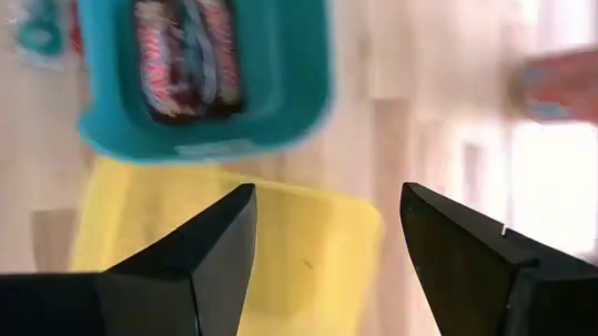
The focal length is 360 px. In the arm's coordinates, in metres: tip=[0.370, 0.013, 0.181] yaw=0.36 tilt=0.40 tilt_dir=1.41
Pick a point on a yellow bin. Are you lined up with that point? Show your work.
Yellow bin: pixel (284, 245)
Spot straight below the gripper: (265, 156)
Error right in the picture ≈ 0.016 m
Error up in the picture ≈ -0.073 m
Picture right, in the arm's axes = (cos(yaw), sin(yaw)) = (cos(0.36), sin(0.36)) = (0.936, 0.352)
Picture up, in the arm's axes = (-sin(yaw), cos(yaw)) = (-0.352, 0.936)
Move = error right × picture right + error up × picture up = 0.016 × (0.936, 0.352) + (-0.073) × (-0.352, 0.936) = (0.041, -0.063) m
Target = tip + move = (0.370, 0.013) + (0.041, -0.063) = (0.411, -0.050) m
Distance to move = √(0.041² + (-0.063)²) = 0.075 m
Lined up (within 0.02 m)? 0.075 ≥ 0.02, so no
